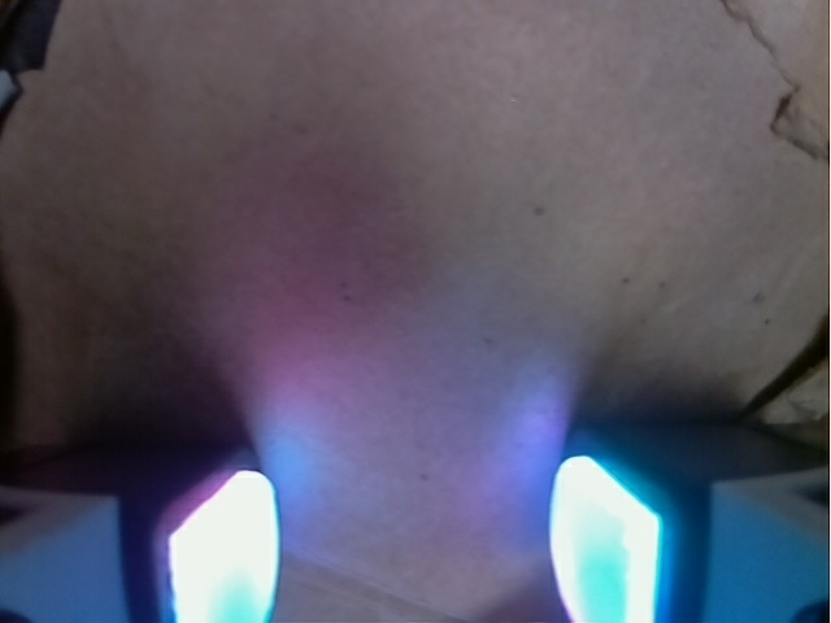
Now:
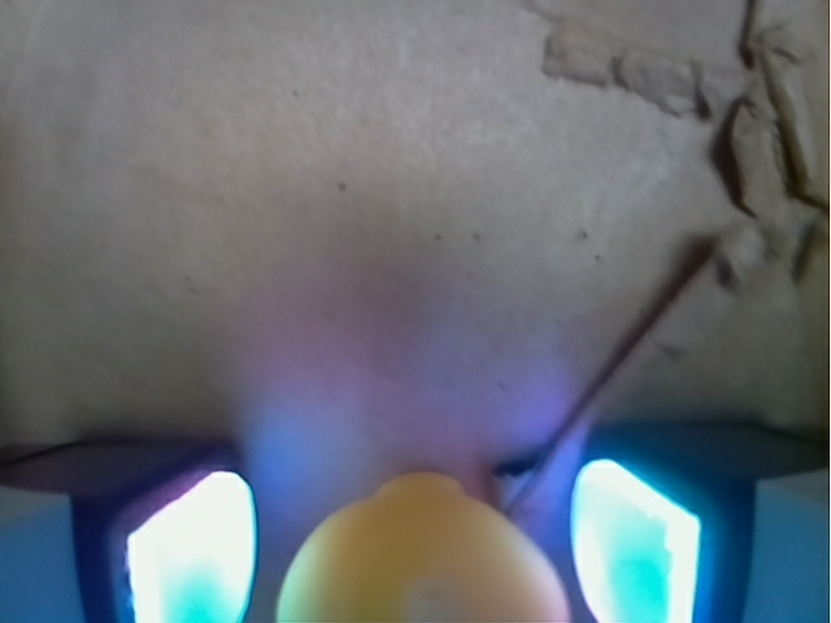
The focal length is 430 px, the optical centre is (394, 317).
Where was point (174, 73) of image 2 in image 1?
out of view
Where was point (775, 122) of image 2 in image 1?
out of view
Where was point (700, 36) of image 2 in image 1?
out of view
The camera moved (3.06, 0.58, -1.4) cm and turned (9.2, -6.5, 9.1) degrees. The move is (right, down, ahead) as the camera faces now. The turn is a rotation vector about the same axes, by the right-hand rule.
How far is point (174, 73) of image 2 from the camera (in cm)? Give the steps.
In image 1: out of view, so can't triangulate
Depth ≈ 5.3 cm
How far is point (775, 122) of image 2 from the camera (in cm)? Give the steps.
In image 1: out of view, so can't triangulate
Depth ≈ 5.4 cm
